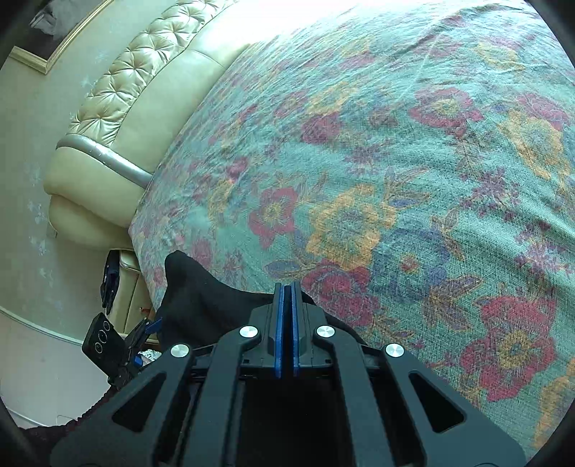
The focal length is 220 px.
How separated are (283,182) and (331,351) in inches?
9.13

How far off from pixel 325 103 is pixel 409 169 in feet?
0.597

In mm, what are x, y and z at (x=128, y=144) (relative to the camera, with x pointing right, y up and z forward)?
(-684, 383, 709)

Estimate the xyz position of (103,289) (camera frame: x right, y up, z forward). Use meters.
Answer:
(-0.936, -0.282, 0.802)

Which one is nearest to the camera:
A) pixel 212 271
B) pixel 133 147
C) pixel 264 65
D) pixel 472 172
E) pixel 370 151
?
pixel 472 172

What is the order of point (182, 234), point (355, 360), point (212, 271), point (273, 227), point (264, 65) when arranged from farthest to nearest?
point (264, 65) → point (182, 234) → point (212, 271) → point (273, 227) → point (355, 360)

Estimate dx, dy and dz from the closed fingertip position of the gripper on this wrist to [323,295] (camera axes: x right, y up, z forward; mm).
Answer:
(30, -18, 57)

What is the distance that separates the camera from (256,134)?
373mm

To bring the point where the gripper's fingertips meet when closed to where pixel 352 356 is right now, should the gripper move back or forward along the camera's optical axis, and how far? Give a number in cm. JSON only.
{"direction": "back", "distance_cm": 6.6}

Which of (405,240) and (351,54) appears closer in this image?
(405,240)

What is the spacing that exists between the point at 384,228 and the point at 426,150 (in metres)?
0.088

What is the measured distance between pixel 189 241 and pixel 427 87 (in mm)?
453

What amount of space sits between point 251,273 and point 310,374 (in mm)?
194

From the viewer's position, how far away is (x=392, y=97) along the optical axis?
20.9 centimetres

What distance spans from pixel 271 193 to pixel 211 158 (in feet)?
0.901

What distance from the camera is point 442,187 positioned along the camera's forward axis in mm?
149

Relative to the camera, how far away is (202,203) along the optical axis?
412mm

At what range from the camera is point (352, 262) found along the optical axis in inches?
7.12

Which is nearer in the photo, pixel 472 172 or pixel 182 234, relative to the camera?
pixel 472 172

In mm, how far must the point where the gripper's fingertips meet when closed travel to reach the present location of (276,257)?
110

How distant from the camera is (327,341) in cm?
7.3

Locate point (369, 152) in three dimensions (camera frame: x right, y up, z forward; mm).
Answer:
(84, 85, 207)

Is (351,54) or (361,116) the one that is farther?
(351,54)

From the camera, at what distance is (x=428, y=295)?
132 millimetres

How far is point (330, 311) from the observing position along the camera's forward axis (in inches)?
6.98

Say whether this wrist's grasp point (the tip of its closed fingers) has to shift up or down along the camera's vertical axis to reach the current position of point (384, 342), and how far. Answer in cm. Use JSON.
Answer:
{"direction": "down", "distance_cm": 4.5}

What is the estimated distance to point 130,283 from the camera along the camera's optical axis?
2.879 ft
